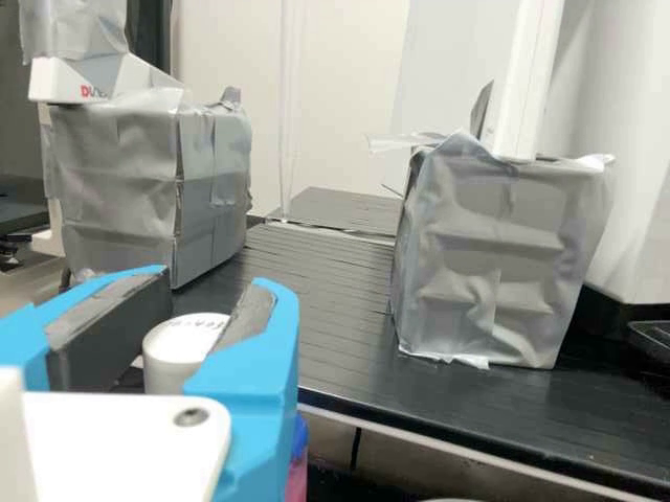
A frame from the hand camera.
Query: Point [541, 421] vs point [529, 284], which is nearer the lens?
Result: Point [541, 421].
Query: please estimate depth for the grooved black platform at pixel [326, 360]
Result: 238 millimeters.
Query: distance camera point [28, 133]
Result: 940 millimeters.
